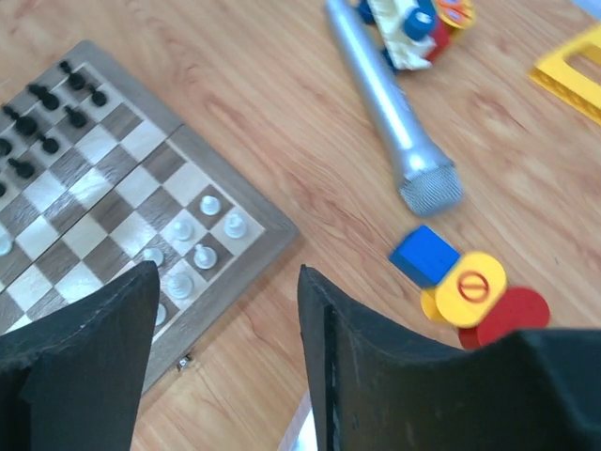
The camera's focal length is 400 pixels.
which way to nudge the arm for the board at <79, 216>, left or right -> Left, I think.
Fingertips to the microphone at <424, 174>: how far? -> Around 233 mm, I'd say.
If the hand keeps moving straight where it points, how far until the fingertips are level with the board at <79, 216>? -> 145 mm from the fingertips.
